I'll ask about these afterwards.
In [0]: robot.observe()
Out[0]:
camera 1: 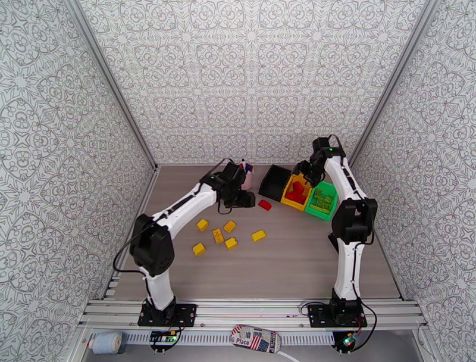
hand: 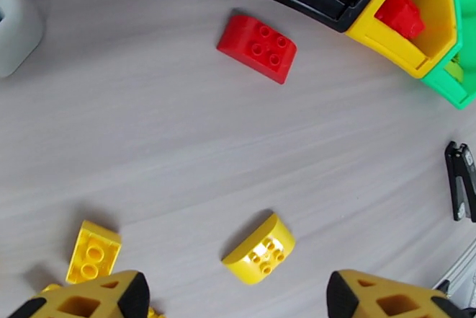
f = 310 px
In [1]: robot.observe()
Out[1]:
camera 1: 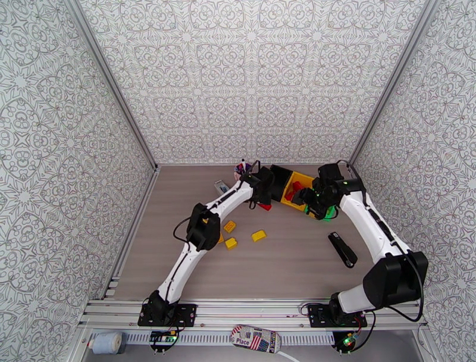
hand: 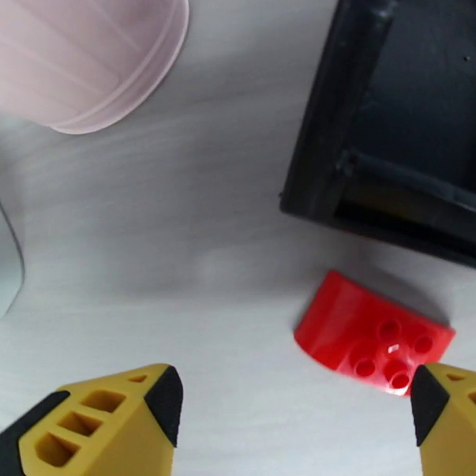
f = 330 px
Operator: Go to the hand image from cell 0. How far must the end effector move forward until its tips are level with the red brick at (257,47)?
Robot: Approx. 0.173m.
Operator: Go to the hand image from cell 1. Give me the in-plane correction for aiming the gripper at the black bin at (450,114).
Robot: 0.065m to the right and 0.072m up.
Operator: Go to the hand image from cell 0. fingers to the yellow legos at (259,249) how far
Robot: 0.153m away.
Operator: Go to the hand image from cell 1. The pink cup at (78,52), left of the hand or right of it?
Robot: I'm going with left.
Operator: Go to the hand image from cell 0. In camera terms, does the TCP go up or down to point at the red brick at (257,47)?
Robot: The answer is up.
